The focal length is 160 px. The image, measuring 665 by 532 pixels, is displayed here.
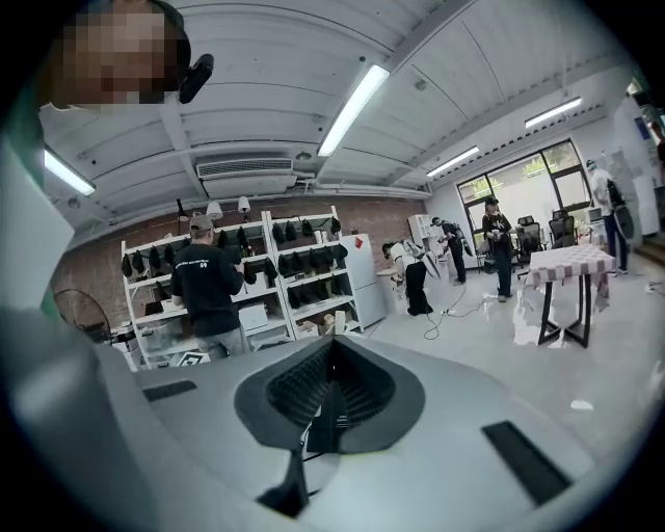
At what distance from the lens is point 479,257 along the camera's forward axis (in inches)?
135.59

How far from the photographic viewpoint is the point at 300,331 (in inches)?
80.73

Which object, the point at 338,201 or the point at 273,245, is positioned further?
the point at 338,201

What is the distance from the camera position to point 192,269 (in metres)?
0.900

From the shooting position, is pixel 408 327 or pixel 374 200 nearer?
pixel 408 327

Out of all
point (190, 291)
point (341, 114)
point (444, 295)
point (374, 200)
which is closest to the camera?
point (190, 291)

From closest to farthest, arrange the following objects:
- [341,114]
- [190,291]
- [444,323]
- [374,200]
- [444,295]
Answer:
[190,291], [341,114], [444,323], [444,295], [374,200]

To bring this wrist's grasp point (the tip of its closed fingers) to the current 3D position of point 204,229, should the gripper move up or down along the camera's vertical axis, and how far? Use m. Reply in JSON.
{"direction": "up", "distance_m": 0.294}

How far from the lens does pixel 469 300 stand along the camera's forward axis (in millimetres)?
2211

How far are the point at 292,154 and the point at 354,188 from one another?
1.442 metres

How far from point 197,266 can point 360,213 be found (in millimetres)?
3320

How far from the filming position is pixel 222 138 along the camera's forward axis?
1.453 m

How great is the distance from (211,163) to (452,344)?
3.681 meters

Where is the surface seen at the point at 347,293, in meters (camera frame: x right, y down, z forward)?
(0.200, 0.542, 2.452)

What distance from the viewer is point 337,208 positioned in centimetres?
336.1

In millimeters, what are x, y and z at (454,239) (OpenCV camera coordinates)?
(2738, -457, 3074)

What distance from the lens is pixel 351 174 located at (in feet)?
10.698

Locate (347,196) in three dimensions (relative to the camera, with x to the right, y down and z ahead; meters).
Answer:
(0.294, -1.468, 3.523)

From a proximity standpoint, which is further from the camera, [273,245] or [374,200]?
[374,200]

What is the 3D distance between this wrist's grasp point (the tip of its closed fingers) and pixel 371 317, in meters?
2.640

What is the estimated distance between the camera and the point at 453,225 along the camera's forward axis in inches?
121.70

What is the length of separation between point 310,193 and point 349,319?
2426 millimetres

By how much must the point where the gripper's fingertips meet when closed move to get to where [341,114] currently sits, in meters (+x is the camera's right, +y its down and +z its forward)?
(0.070, -1.515, 1.143)

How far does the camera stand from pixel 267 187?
240.1 cm

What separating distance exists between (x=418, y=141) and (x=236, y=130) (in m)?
2.989

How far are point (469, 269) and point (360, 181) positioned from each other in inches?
161.91

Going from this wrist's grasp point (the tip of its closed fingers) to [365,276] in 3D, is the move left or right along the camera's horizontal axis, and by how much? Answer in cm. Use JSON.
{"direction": "right", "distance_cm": 50.7}
